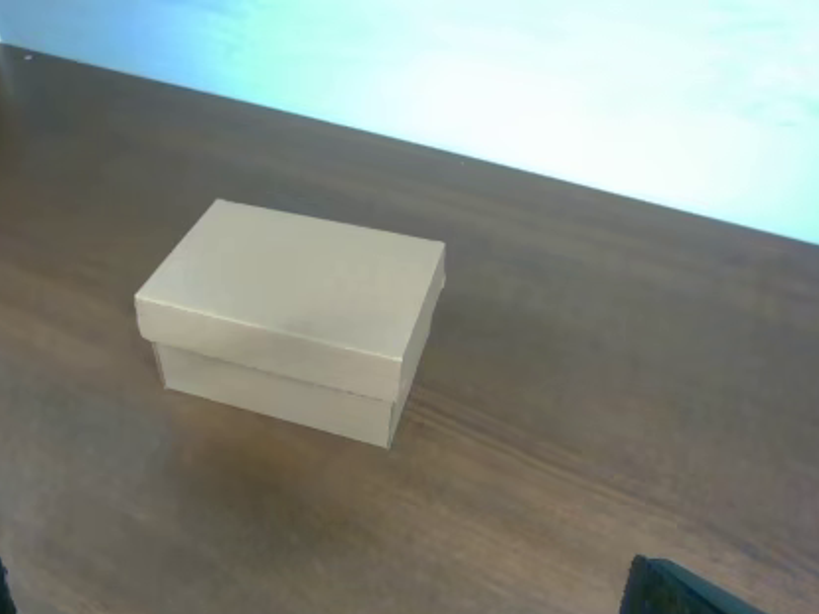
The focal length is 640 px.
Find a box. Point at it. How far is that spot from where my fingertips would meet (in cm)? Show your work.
Where the fingertips would meet: pixel (322, 588), depth ≈ 9.5 cm
Box: pixel (287, 299), depth ≈ 45.3 cm
Ahead = object depth - fingertip depth = 45.3 - 9.5 = 35.8 cm
Right of the fingertips ≈ -2.6 cm
Down from the fingertips ≈ -7.3 cm
Total distance = sqrt(ahead^2 + right^2 + down^2) = sqrt(35.8^2 + (-2.6)^2 + (-7.3)^2) = 36.6 cm
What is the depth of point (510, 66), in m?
0.71
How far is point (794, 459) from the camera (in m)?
0.48
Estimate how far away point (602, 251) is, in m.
0.66
